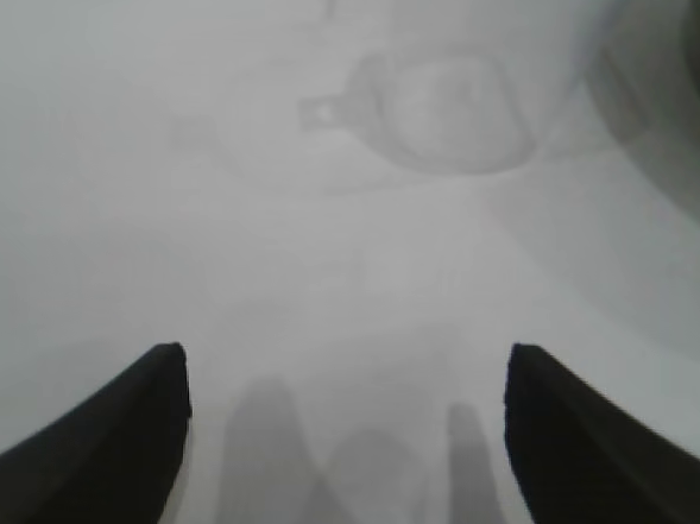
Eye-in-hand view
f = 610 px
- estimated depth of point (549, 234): 0.19 metres
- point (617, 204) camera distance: 0.20 metres
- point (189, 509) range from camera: 0.14 metres
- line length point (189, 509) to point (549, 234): 0.13 metres
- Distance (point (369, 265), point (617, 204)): 0.08 metres
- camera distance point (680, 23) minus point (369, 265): 0.07 metres
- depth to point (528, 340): 0.17 metres
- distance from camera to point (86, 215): 0.18 metres
